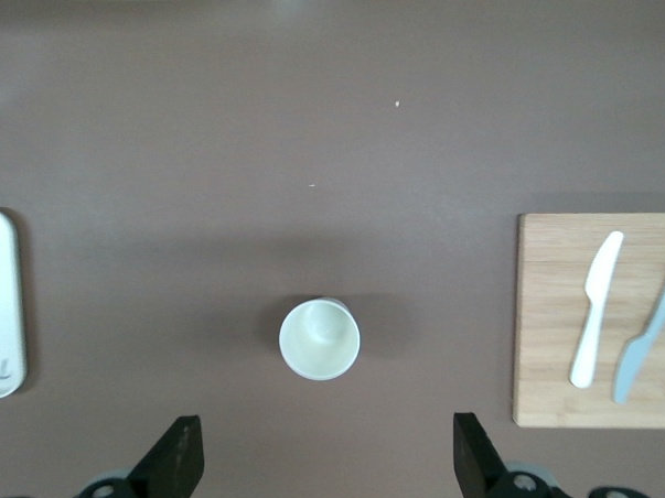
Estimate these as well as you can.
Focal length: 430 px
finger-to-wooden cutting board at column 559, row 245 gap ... 37.9 cm
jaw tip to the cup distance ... 30.9 cm
